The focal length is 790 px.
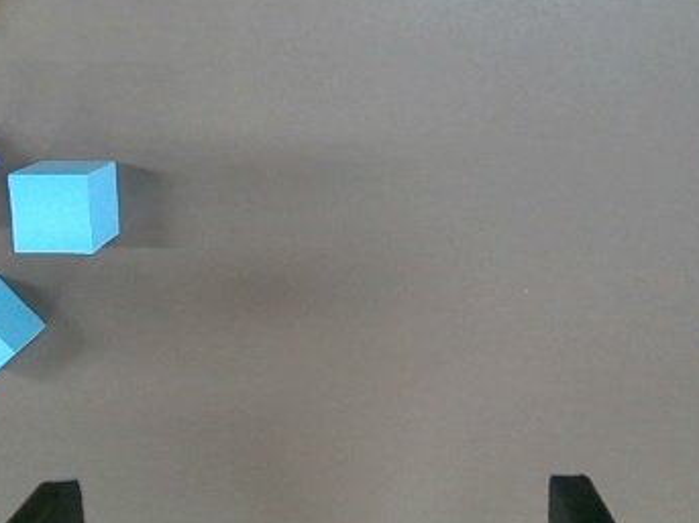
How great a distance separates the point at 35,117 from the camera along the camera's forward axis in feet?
2.028

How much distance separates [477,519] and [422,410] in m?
0.114

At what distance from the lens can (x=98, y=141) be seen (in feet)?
2.039

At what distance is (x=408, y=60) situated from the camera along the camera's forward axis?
59.2 centimetres

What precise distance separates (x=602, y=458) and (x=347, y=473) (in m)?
0.217

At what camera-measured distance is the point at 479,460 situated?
681 mm

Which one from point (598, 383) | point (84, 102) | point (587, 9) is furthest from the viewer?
point (598, 383)

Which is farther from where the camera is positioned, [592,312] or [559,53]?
[592,312]

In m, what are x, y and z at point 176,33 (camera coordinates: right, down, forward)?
(-0.132, -0.175, 0.595)

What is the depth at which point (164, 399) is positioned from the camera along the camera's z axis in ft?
2.229

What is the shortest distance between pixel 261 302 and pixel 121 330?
0.121m

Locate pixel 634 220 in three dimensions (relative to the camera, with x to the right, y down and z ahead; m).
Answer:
(0.226, -0.032, 0.618)

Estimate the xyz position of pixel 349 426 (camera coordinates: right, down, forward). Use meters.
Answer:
(0.001, 0.138, 0.678)

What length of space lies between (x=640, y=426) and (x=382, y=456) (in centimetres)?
21.9

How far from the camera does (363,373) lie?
0.664 m

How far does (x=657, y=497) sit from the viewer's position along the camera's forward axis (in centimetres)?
68.3

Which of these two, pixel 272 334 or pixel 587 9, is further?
pixel 272 334

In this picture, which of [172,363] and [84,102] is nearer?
[84,102]

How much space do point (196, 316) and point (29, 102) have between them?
21.5cm

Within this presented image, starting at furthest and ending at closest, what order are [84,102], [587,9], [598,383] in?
[598,383] > [84,102] > [587,9]

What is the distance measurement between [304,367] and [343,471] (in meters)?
0.100

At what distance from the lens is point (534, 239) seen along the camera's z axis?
0.626 m

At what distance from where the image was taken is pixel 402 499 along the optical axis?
2.279 ft
